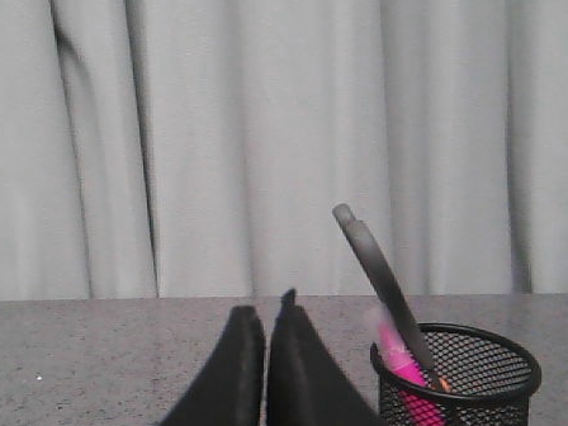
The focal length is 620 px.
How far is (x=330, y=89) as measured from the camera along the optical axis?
2.143 ft

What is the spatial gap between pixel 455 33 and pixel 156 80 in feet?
1.013

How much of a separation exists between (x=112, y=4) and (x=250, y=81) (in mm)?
164

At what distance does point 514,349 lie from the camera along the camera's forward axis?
36.4cm

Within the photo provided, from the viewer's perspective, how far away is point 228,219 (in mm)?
679

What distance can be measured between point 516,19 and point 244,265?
1.311 feet

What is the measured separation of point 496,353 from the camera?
0.373 meters

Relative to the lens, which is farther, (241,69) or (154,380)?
(241,69)

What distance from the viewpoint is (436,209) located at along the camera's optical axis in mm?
693

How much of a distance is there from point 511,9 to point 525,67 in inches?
2.55

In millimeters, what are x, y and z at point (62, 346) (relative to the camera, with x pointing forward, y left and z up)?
(577, 202, -121)

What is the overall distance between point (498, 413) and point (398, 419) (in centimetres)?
4.9

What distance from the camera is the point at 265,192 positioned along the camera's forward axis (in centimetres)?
70.7

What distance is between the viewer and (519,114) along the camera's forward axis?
69.9cm

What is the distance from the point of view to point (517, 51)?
68.3 cm

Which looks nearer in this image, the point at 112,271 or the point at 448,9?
the point at 448,9

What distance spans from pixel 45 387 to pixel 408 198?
416 millimetres

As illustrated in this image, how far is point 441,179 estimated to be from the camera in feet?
2.230

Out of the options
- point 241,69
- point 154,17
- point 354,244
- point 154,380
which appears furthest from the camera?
point 241,69

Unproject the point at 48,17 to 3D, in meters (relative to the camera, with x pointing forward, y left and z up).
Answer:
(0.616, 0.237, 0.197)

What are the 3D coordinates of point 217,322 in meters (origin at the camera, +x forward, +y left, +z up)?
(0.628, 0.066, -0.108)

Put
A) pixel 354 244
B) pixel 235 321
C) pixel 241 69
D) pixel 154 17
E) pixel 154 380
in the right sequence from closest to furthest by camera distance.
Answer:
pixel 235 321, pixel 354 244, pixel 154 380, pixel 154 17, pixel 241 69

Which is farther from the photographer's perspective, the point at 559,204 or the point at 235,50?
the point at 559,204
